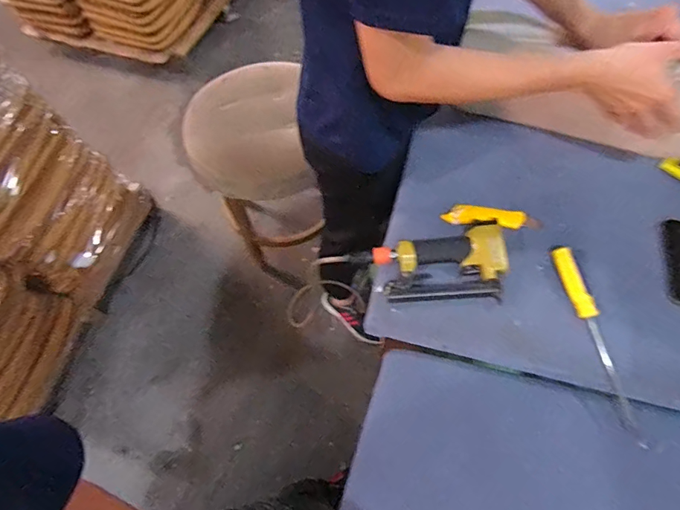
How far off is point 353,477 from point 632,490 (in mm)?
378

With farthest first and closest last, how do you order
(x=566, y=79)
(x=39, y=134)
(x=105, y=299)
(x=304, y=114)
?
(x=105, y=299) → (x=39, y=134) → (x=304, y=114) → (x=566, y=79)

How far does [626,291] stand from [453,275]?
0.279 metres

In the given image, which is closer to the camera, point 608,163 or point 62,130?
point 608,163

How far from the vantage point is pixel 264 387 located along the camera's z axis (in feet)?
4.878

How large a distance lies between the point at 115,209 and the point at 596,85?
64.11 inches

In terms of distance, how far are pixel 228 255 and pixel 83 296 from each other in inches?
21.15

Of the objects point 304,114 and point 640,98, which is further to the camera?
point 304,114

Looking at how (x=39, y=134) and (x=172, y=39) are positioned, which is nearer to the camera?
(x=39, y=134)

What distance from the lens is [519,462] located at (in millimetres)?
600

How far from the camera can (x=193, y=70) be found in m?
2.465

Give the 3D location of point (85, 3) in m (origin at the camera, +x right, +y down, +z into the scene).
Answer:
(-1.274, -1.263, 2.120)

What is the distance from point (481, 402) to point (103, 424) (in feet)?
4.410

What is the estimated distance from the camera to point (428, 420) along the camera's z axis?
0.636m

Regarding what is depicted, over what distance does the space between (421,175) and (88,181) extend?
4.022 ft

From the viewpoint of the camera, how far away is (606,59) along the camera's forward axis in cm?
52.3

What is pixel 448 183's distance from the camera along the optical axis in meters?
0.807

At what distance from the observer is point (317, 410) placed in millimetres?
1443

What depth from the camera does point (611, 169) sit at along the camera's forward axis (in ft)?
2.638

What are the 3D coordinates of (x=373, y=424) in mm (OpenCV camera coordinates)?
(52, 260, 646)

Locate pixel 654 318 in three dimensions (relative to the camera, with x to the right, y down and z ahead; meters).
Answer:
(0.490, 0.099, 0.659)

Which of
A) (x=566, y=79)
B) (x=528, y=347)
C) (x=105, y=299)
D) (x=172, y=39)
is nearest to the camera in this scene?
(x=566, y=79)

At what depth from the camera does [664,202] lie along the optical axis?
75.5 centimetres
